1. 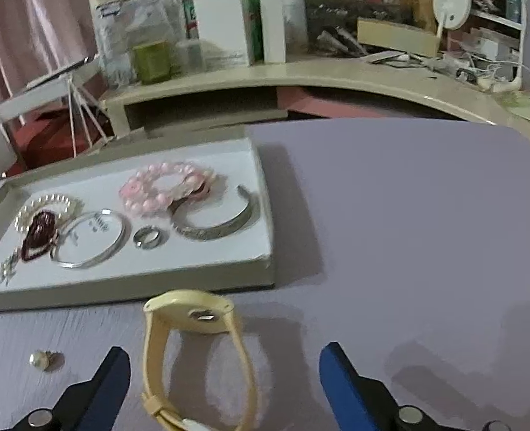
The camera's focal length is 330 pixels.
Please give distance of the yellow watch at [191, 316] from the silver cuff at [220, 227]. Around 9 cm.
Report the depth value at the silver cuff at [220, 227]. Around 23 cm.
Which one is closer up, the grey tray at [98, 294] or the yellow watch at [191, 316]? The yellow watch.
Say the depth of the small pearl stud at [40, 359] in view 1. Around 15 cm.
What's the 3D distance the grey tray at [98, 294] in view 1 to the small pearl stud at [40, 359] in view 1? Around 6 cm.
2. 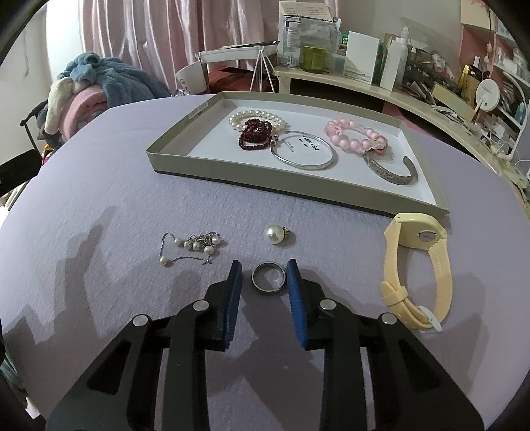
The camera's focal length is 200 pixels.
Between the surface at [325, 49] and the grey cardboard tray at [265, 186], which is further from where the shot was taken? The surface at [325, 49].
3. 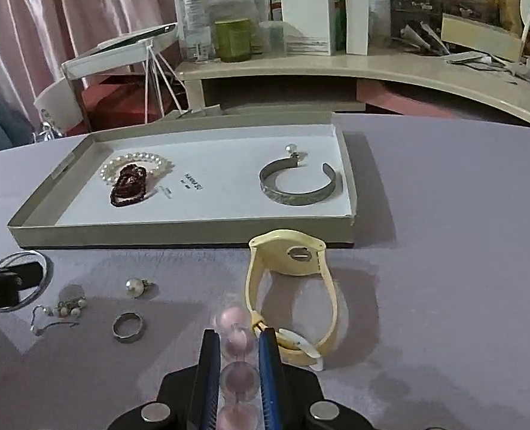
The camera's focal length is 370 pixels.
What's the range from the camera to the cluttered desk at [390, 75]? Around 67 cm.
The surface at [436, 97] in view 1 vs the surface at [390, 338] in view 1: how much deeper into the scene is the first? Around 37 cm.
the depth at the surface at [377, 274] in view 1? Around 20 cm.
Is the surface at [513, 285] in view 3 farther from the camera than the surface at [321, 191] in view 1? No.
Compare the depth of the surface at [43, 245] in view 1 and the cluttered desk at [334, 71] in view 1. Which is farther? The cluttered desk at [334, 71] in view 1.
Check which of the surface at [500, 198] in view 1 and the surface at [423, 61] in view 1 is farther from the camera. The surface at [423, 61] in view 1.
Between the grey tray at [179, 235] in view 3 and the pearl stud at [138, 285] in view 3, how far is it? Around 5 cm.
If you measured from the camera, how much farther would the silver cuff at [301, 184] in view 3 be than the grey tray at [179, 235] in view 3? Around 6 cm.
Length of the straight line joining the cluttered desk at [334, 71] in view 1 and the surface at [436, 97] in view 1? Around 23 cm.
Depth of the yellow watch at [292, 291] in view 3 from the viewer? Around 23 cm.
